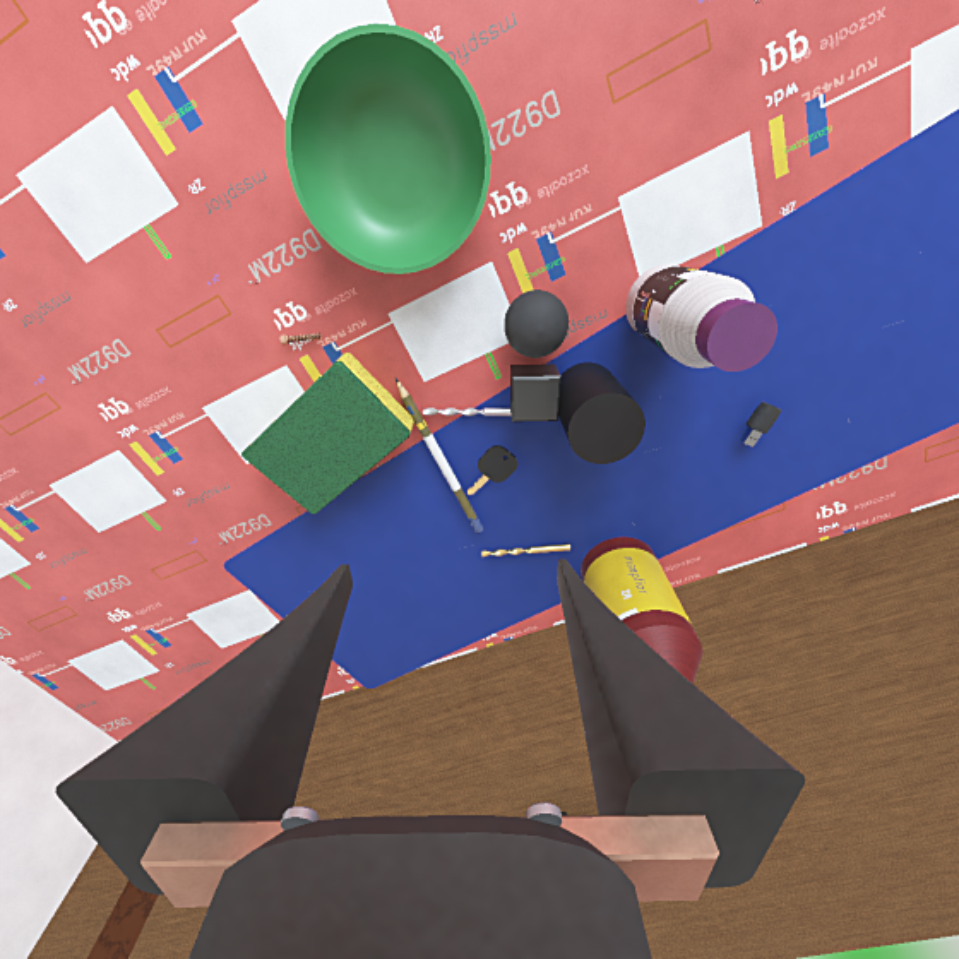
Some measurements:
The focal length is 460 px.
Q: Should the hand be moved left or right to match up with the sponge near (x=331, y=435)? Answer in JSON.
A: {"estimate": "left"}
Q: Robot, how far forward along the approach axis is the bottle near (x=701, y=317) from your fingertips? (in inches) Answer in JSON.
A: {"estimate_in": 4.6}
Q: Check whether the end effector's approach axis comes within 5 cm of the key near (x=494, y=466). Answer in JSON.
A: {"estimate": false}
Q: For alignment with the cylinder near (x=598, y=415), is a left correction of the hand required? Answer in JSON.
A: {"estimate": false}
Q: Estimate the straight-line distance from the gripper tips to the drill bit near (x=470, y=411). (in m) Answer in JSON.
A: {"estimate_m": 0.204}
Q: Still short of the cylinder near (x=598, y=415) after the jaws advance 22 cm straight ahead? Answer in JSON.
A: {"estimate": false}
